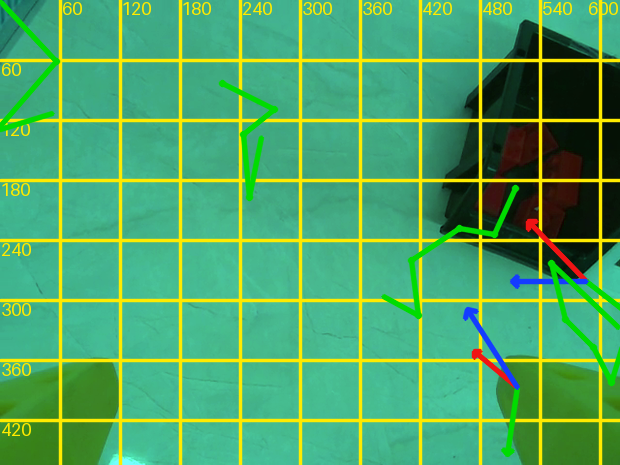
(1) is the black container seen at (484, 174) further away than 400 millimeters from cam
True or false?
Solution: false
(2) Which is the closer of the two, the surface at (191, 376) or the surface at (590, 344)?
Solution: the surface at (191, 376)
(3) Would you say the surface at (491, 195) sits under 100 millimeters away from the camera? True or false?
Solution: false
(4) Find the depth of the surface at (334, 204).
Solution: 333 millimeters
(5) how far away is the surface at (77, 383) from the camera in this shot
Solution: 78 millimeters
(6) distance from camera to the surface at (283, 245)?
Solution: 320 millimeters
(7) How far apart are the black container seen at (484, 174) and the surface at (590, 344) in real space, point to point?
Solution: 196 millimeters
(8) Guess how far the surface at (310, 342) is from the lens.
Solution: 304 millimeters
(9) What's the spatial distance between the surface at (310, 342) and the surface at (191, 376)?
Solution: 95 millimeters
